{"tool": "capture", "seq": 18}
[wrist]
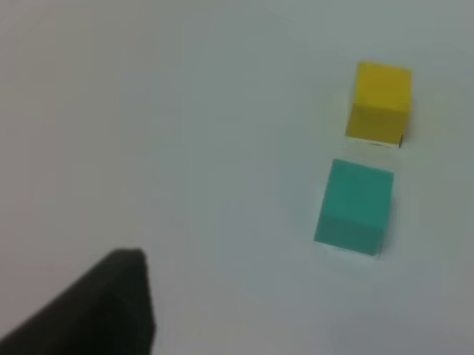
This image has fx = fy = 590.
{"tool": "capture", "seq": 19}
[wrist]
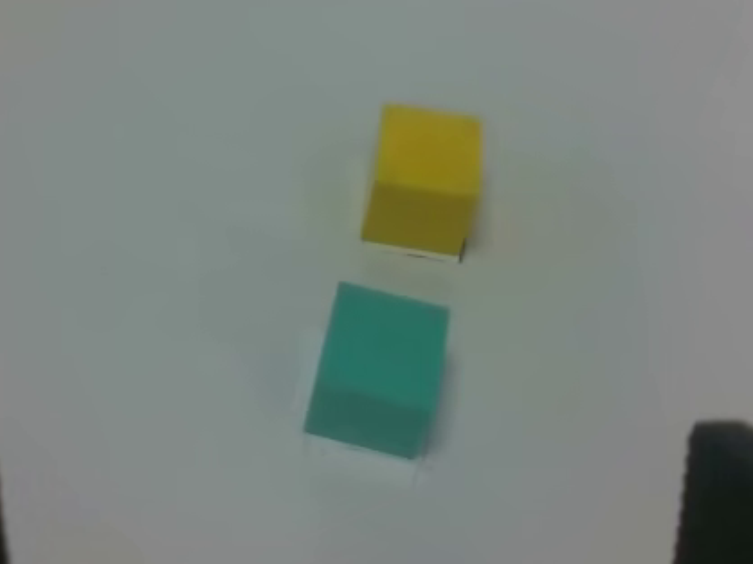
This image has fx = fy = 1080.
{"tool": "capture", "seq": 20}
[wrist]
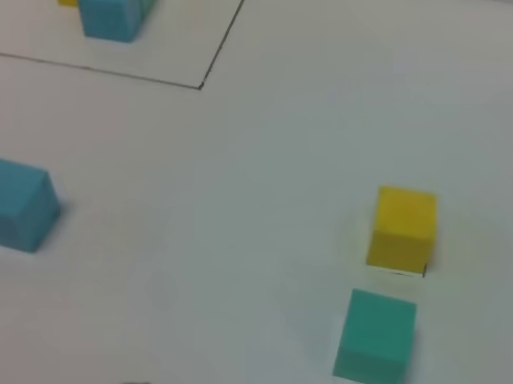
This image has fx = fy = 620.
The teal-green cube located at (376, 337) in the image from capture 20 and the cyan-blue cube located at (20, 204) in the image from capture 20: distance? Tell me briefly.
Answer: That's roughly 230 mm.
